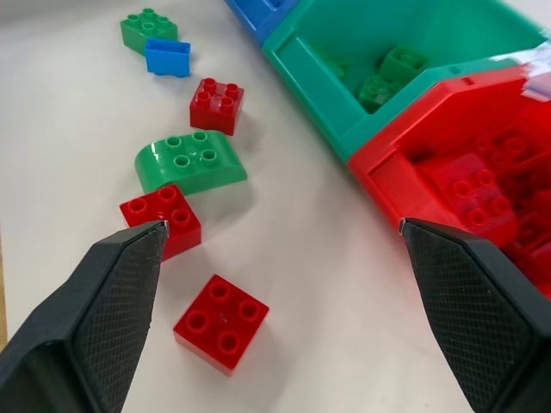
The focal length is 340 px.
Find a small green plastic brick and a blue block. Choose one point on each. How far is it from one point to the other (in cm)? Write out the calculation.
Small green plastic brick: pixel (200, 161), depth ≈ 20.2 cm
Blue block: pixel (167, 56), depth ≈ 25.4 cm
Gap across the image ≈ 9.2 cm
Depth gap = 25.4 − 20.2 = 5.2 cm
Total distance = √(gap across the image² + depth gap²) = √(9.2² + 5.2²) = 10.6 cm
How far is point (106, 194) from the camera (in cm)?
20.4
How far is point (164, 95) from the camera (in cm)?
26.2
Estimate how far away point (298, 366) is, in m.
0.167
